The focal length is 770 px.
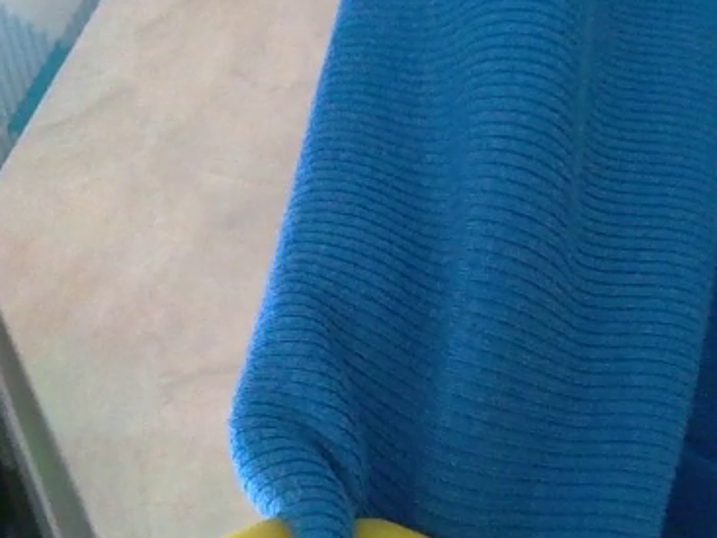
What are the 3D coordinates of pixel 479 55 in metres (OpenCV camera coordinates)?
(0.019, -0.034, 0.124)

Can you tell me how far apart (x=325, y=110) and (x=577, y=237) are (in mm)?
45

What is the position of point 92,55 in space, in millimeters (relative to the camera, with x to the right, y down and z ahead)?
(-192, -154, 543)

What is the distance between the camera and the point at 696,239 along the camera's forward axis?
0.129 metres

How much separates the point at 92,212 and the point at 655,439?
40.3 cm

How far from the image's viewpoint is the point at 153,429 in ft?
1.127

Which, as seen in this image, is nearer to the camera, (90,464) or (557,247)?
(557,247)

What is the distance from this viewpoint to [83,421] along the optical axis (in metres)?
0.383

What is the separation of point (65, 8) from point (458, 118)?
0.607 metres

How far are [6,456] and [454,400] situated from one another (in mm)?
371

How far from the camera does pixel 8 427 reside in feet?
1.372

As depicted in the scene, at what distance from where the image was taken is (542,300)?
0.114m

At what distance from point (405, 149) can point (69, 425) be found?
12.97 inches

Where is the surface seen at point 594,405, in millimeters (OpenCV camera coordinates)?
(35, 20, 116)

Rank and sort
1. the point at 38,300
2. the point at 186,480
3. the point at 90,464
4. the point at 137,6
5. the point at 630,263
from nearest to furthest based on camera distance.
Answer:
the point at 630,263
the point at 186,480
the point at 90,464
the point at 38,300
the point at 137,6

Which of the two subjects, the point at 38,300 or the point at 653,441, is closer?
the point at 653,441

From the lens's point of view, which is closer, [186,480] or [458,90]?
[458,90]

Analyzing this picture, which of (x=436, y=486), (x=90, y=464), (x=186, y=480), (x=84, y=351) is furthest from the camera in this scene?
(x=84, y=351)

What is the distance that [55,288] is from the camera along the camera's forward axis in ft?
1.486

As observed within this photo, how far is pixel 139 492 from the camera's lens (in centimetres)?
33.4

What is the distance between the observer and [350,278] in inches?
4.17

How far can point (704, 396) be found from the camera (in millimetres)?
195
